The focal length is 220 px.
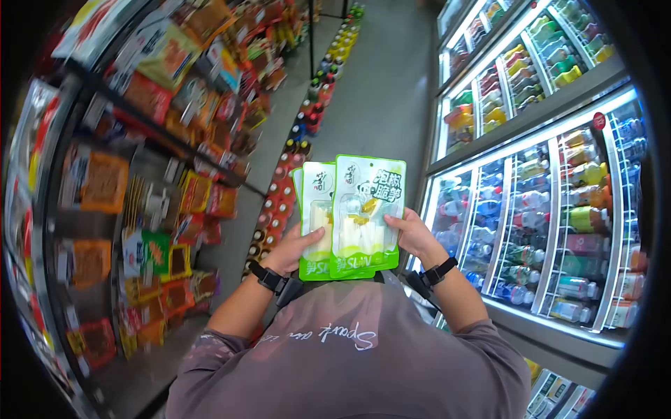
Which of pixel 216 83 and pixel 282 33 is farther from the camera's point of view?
pixel 282 33

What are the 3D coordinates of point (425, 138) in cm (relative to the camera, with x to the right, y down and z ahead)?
(80.4, -54.8, 157.7)

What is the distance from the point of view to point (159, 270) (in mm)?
640

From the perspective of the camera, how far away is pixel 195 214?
882mm

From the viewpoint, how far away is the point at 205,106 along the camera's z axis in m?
0.688

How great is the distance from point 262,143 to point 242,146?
0.130 m

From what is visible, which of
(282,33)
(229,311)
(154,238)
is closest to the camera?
(229,311)

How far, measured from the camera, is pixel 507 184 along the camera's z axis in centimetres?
70.1

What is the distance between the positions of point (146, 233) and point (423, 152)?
184.8cm

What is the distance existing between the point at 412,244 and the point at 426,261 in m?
0.052

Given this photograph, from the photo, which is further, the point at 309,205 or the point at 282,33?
the point at 282,33

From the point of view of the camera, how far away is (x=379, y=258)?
43.8 cm

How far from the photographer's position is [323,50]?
1.457 meters

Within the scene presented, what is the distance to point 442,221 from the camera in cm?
128.9

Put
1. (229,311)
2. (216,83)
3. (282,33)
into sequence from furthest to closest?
(282,33)
(216,83)
(229,311)

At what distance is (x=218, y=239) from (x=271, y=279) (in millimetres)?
1043

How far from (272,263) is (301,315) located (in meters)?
0.120

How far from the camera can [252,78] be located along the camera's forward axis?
37.45 inches

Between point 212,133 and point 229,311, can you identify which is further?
point 212,133

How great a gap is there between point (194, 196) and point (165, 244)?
0.891ft

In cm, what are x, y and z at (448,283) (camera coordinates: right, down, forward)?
(23.8, 15.6, 35.6)

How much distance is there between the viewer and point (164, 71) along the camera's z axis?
391mm

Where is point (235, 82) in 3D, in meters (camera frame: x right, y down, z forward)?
(-0.386, -0.508, 0.725)
